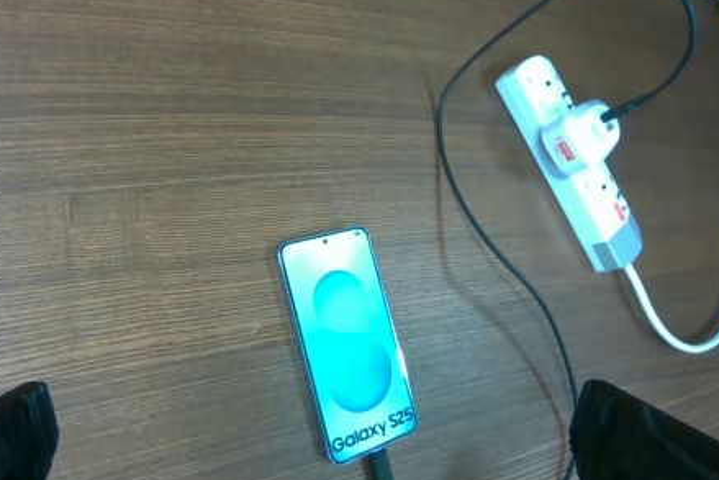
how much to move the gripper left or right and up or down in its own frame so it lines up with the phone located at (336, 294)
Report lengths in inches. Right: 1 inch; down: 5 inches.
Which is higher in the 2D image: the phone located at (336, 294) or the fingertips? The phone located at (336, 294) is higher in the 2D image.
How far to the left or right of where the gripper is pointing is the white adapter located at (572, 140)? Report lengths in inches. Right: 8 inches.
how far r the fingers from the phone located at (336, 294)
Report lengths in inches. 10 inches.
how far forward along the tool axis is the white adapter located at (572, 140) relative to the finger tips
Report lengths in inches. 14 inches.
